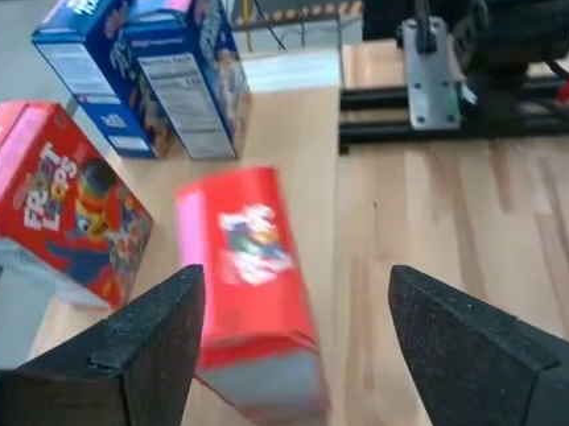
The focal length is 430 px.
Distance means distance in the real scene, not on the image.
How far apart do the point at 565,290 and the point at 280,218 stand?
1.123 ft

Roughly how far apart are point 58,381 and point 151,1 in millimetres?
249

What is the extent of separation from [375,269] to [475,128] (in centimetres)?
19.4

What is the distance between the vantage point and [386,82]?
0.54 metres

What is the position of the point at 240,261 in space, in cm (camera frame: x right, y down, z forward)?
(-1.5, 1.6, 14.0)

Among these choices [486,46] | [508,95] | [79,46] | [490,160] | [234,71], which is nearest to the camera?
[79,46]

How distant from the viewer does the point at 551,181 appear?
0.44m

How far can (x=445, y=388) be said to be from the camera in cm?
8.3

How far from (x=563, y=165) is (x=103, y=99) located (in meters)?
0.44

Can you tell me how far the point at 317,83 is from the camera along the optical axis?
0.36 metres

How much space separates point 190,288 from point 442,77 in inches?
19.56

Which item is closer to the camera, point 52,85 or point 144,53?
point 144,53

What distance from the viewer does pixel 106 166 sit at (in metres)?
0.25

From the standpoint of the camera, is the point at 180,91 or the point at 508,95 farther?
the point at 508,95

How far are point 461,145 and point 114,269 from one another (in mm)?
387

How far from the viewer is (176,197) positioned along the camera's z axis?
1.051 feet

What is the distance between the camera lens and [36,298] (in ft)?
4.82

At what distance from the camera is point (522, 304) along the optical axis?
15.05 inches

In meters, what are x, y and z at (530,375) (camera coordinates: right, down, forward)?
(0.034, 0.023, 0.061)

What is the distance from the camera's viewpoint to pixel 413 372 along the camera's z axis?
0.313 ft

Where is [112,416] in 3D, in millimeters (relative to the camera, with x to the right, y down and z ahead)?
(-22, 26, 54)

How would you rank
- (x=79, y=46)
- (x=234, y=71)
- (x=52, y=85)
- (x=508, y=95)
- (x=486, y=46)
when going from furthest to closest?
(x=52, y=85), (x=508, y=95), (x=486, y=46), (x=234, y=71), (x=79, y=46)
